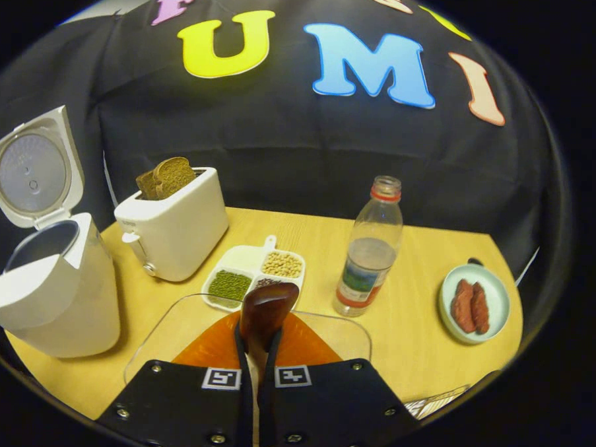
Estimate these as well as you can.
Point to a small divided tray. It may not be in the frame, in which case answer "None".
(247, 257)
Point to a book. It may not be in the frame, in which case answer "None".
None
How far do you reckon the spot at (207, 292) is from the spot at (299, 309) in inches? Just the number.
6.3
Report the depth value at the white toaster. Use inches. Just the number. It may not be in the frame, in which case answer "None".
11.7
